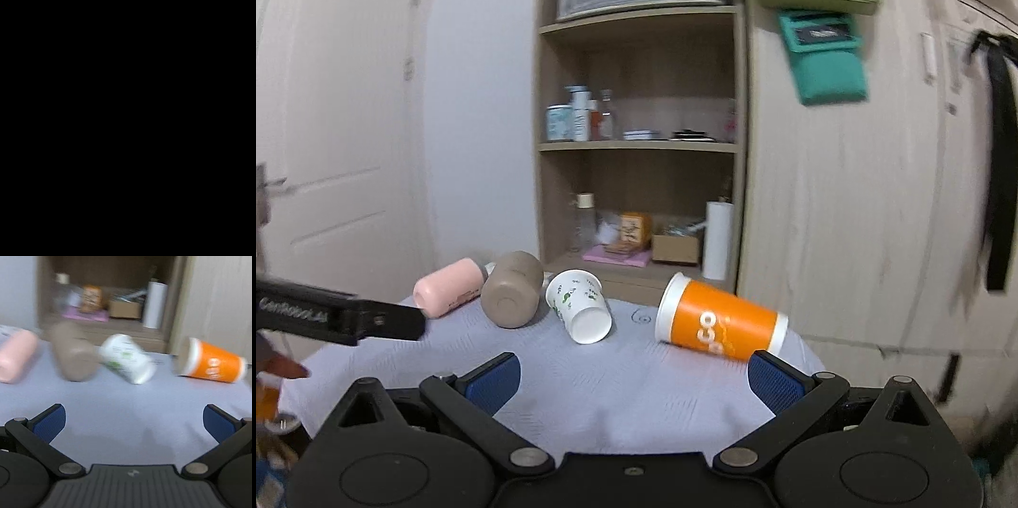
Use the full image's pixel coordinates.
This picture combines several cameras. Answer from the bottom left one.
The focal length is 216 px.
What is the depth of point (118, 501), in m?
0.047
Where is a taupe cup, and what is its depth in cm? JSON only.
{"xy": [73, 354], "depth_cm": 33.3}
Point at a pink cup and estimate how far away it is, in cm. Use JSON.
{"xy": [14, 360], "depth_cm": 31.8}
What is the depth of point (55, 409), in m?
0.124
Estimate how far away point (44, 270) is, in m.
0.689
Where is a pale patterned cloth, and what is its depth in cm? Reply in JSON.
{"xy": [124, 408], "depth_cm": 32.9}
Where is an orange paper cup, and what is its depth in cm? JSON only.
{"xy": [212, 362], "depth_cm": 38.8}
